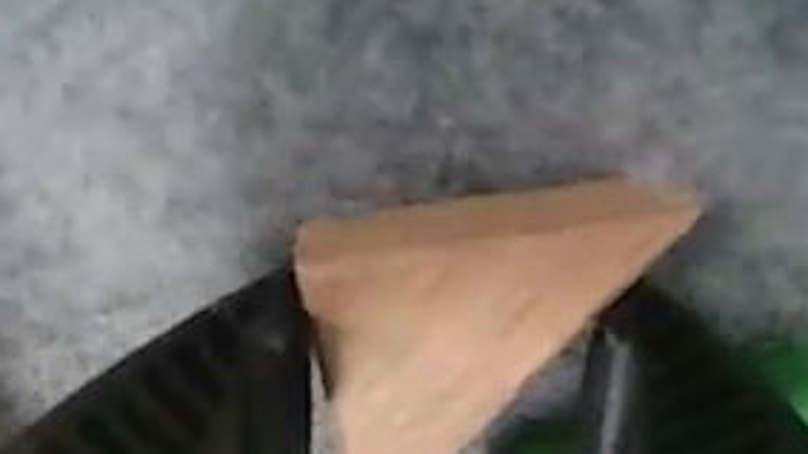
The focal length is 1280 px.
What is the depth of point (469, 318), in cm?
11.0
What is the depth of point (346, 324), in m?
0.110
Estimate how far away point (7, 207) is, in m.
0.117
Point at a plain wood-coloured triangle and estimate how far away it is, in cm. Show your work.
Pixel: (443, 304)
Edge pixels: (378, 213), (534, 372)
Span in pixels = sqrt((534 - 378)**2 + (372 - 213)**2) = 223 px
Actual span ~ 1.9 cm
Distance from the camera = focal length * actual span / span in pixels = 1280 * 1.9 / 223 = 10.9 cm
